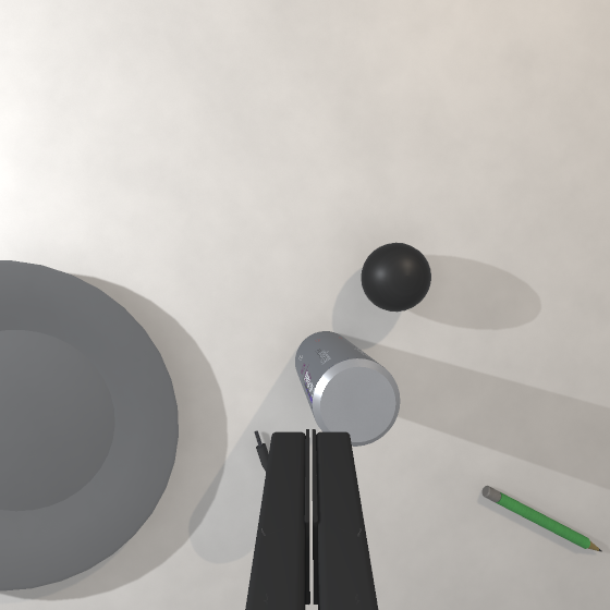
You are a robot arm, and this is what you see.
Q1. Which way, and how far, should the hand shift sideways to be centered on the can? Roughly is fine.
A1. 2 cm right

Q2. Along the gripper frame's vertical axis, how far is the pen from where the gripper points? Roughly is fine.
A2. 22 cm down

Q3. tool tip to pixel 171,246, in tool frame
Roughly is fine.
A3. 12 cm left, 3 cm up, 25 cm forward

